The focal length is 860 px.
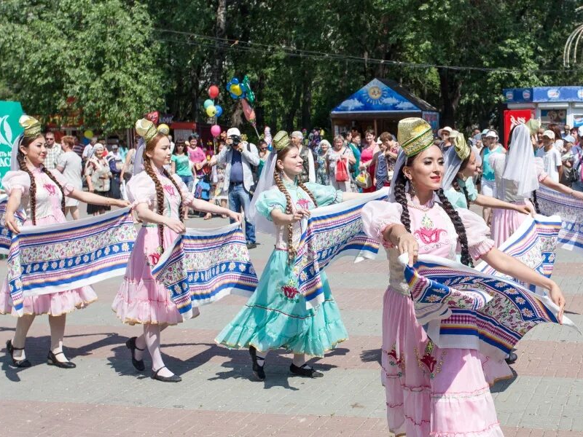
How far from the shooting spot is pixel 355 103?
27469mm

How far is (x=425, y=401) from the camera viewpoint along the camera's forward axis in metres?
3.99

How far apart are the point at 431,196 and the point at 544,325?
13.5 ft

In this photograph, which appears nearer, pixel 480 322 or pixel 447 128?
pixel 480 322

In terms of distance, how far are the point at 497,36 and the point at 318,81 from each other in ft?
25.0

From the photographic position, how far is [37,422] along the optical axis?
5.64 metres

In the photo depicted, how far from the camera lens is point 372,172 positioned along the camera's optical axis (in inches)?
705

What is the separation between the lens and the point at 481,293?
3.67 meters

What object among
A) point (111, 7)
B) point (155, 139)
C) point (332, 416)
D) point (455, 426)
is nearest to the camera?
point (455, 426)

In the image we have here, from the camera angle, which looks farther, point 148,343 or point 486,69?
point 486,69

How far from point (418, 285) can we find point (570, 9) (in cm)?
3139

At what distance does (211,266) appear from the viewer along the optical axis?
6.49m

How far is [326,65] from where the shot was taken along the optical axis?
106 feet

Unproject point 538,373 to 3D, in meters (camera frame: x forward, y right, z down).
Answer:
(6.22, 1.79, 1.13)

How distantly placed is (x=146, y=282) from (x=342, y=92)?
27561 millimetres

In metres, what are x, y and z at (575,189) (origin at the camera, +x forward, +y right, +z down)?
(14.91, 4.94, -0.51)

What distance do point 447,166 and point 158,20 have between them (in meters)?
28.5

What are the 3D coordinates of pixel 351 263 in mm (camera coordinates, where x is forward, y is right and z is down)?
(11963, 838, 624)

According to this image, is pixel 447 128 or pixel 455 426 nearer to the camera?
pixel 455 426

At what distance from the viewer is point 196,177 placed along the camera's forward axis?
20.0 metres

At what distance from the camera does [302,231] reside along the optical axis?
20.5 ft

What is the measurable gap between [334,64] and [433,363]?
2923 cm

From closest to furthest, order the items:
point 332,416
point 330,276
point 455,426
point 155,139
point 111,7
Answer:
point 455,426
point 332,416
point 155,139
point 330,276
point 111,7
